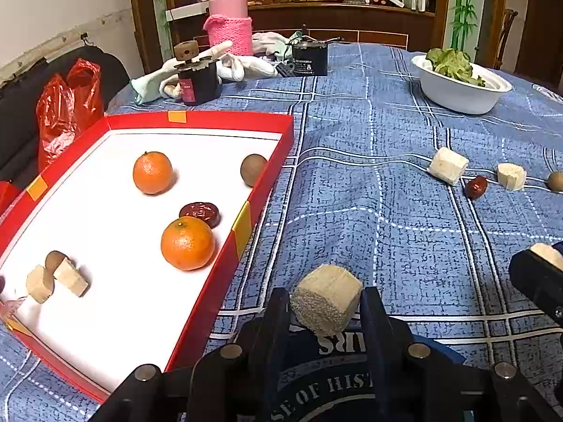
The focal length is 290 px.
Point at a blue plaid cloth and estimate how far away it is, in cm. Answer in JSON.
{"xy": [355, 198], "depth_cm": 20.5}
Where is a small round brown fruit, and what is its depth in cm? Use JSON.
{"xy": [252, 164], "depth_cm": 21.0}
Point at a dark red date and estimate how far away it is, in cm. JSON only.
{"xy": [476, 188], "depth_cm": 21.6}
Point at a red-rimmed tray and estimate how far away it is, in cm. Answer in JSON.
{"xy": [142, 310], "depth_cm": 14.4}
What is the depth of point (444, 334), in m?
0.142
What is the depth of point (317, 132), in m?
0.279
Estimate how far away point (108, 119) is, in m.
0.284
